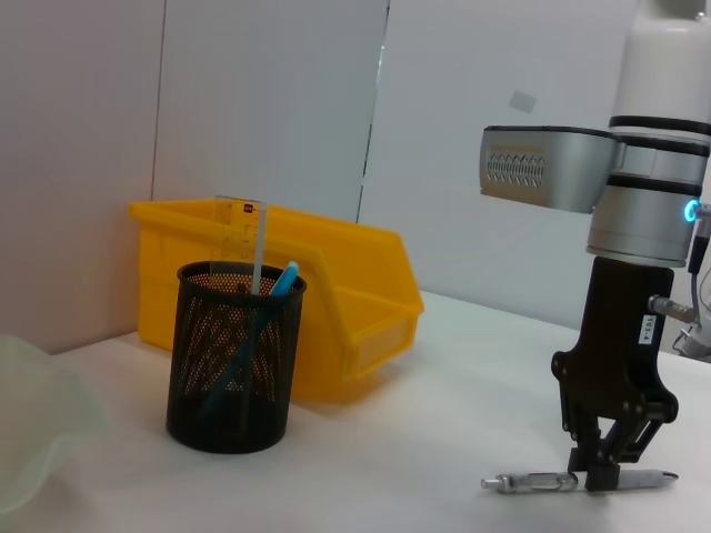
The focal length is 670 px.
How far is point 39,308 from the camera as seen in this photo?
51.6 cm

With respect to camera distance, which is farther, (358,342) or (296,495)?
(358,342)

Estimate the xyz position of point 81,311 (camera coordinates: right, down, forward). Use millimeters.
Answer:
(-217, 34, 554)

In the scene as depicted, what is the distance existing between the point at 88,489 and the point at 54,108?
10.79 inches

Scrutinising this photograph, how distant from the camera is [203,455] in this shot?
416 millimetres

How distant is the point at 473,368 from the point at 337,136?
0.365 meters

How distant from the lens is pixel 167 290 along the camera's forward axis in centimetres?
55.4

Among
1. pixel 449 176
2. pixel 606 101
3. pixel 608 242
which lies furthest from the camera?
pixel 449 176

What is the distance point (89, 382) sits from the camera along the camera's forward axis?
496mm

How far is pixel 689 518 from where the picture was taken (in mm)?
425

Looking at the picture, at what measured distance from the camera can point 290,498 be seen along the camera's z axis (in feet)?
1.262

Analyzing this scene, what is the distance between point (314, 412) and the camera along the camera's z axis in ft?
1.634

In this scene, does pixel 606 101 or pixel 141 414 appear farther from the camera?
pixel 606 101

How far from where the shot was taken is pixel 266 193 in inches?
29.38

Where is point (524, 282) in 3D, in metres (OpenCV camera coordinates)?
(0.226, 0.017, 0.870)

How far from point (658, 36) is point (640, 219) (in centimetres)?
9.8

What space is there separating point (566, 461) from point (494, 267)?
430 millimetres
